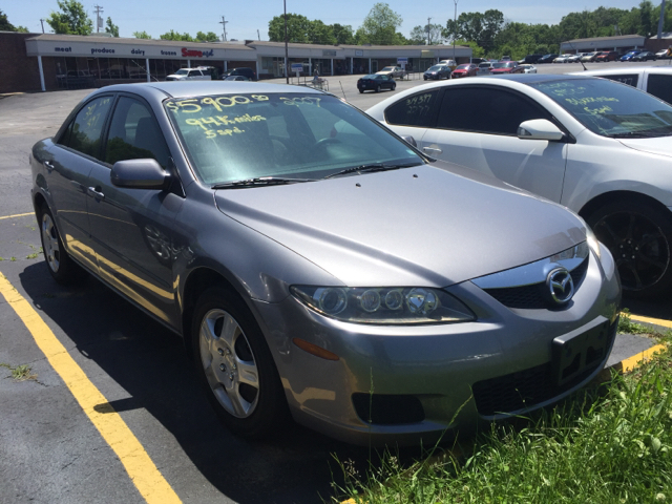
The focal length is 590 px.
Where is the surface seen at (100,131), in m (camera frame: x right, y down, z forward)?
(-1.65, -0.84, 4.15)

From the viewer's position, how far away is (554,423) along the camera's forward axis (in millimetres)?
2582

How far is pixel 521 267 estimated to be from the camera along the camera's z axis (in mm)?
2453

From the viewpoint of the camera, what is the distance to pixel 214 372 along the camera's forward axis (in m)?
2.90

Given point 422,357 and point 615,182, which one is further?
point 615,182

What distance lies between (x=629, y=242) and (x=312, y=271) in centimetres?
300

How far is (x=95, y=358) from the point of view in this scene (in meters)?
3.78

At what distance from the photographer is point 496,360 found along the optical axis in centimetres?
227

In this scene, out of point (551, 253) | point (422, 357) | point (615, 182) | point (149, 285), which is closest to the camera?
point (422, 357)

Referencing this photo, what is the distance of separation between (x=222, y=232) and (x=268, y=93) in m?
1.48

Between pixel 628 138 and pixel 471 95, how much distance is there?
1501mm

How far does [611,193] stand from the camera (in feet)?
14.4

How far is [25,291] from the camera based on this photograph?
506 cm

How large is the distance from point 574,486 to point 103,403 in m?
2.39

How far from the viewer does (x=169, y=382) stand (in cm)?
346

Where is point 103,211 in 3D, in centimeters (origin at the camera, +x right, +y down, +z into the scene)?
(-148, -26, 378)

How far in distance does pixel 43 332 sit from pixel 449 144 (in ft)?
12.3

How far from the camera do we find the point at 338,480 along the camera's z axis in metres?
2.54

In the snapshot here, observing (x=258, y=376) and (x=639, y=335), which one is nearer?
(x=258, y=376)

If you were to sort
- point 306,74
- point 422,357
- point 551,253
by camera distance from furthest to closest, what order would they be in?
point 306,74 → point 551,253 → point 422,357

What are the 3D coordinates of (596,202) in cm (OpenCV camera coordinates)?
(197, -38, 448)

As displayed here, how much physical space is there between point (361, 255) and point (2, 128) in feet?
79.3

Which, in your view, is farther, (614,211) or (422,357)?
(614,211)
